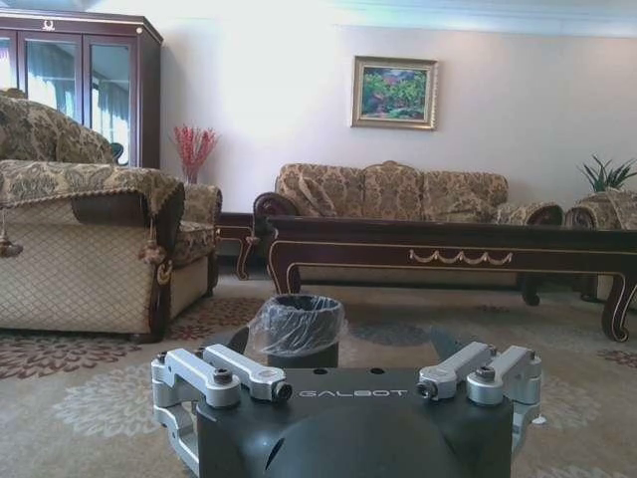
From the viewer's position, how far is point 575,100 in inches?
147.59

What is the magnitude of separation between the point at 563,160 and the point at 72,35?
178.09 inches

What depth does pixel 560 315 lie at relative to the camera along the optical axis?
88.32 inches

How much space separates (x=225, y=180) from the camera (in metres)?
3.722

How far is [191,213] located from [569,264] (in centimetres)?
192.2

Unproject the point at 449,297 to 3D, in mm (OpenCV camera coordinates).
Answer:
(875, 357, 2653)

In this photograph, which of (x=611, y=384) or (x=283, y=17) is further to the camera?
(x=283, y=17)

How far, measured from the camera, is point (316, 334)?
43.10 inches

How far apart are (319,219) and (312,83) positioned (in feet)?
8.480

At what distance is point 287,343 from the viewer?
43.37 inches

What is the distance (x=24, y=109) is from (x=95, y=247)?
73.9cm

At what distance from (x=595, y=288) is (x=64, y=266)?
3033 mm

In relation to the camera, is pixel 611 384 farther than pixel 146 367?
Yes

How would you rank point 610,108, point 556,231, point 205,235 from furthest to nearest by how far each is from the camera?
point 610,108, point 205,235, point 556,231

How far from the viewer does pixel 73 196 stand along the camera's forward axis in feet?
4.264

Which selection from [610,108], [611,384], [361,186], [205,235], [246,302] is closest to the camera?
[611,384]

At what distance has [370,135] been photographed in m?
3.730

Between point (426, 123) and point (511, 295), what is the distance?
1.816m

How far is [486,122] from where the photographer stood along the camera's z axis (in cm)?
374.6

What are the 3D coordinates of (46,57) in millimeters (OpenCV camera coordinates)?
(-2270, -1554, 3227)

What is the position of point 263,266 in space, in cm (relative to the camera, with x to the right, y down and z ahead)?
(-45.9, 17.7, 318.5)

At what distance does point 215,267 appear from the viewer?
2.369 meters

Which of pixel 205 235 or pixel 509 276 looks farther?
pixel 509 276
